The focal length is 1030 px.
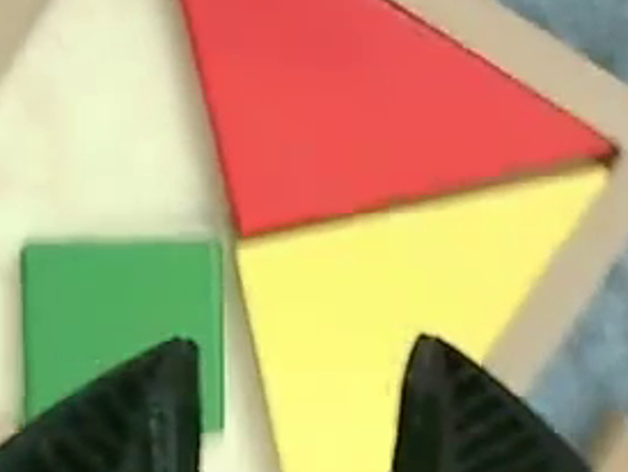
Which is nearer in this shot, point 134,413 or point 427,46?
point 134,413

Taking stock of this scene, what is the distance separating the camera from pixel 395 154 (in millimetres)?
185

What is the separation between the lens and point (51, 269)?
0.183m

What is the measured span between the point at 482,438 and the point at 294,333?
0.083 m

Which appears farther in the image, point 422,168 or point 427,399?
point 422,168

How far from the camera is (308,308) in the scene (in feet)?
0.616

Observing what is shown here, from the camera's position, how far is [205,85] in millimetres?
182

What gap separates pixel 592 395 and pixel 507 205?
4.3 centimetres

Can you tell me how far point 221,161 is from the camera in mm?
184

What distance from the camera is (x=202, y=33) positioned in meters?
0.181

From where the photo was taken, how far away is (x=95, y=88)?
187 mm

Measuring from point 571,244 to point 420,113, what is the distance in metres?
0.037

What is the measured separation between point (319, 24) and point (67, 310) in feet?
0.224

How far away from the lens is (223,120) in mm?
183

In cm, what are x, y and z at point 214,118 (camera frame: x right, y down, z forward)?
(-1.8, -2.1, 18.3)

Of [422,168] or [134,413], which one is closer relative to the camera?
[134,413]

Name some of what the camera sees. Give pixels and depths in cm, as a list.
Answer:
- green square [111,317]: 18.5 cm
- square wooden tray [49,143]: 18.8 cm
- red triangle [347,85]: 18.3 cm
- yellow triangle [393,292]: 18.8 cm

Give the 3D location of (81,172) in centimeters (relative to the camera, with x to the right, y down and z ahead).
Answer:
(-4.3, -1.2, 18.9)
